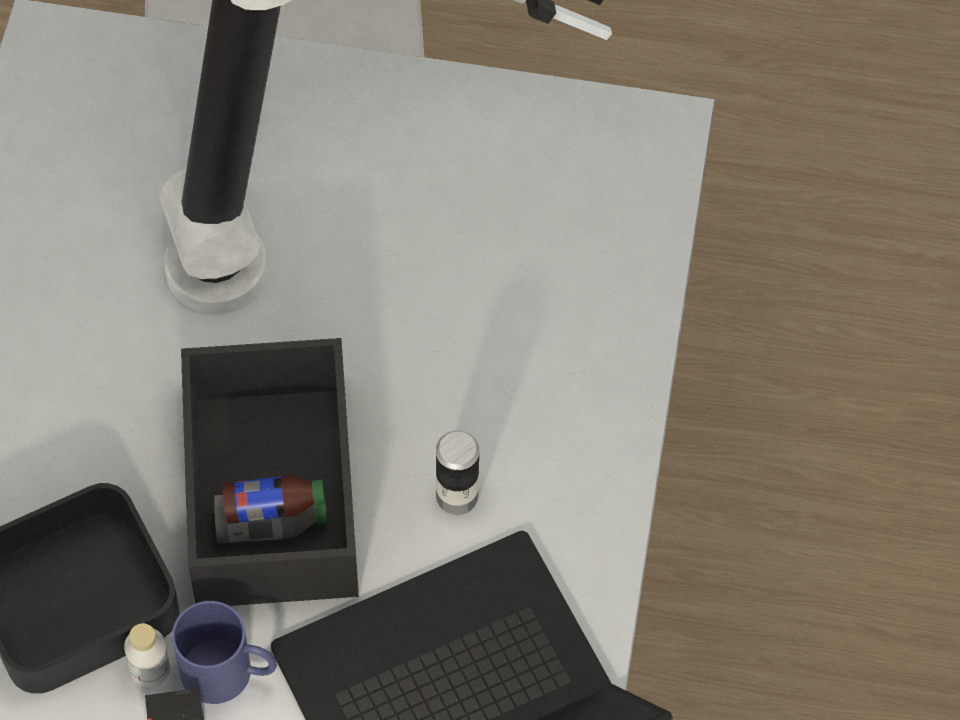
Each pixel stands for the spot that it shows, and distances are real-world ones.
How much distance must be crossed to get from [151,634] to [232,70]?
670 millimetres

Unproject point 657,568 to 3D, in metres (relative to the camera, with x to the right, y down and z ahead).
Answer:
(0.286, 0.335, 4.312)

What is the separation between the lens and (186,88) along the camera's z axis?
367.4cm

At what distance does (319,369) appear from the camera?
339.0cm

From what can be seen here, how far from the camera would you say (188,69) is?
3690 mm

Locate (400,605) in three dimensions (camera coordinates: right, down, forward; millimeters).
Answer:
(-97, 301, 3286)

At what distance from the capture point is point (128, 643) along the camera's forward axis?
3183 millimetres

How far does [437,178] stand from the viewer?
3.607 meters

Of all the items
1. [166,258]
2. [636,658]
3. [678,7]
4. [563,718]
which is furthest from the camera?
[678,7]

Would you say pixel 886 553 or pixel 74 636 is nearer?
pixel 74 636

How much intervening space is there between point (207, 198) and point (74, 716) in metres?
0.653

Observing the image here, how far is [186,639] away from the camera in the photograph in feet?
10.587

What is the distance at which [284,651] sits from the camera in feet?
10.675

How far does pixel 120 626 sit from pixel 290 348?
401mm

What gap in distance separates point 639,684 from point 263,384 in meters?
1.071

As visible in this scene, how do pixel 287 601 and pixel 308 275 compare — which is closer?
pixel 287 601

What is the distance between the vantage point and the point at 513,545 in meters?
3.327
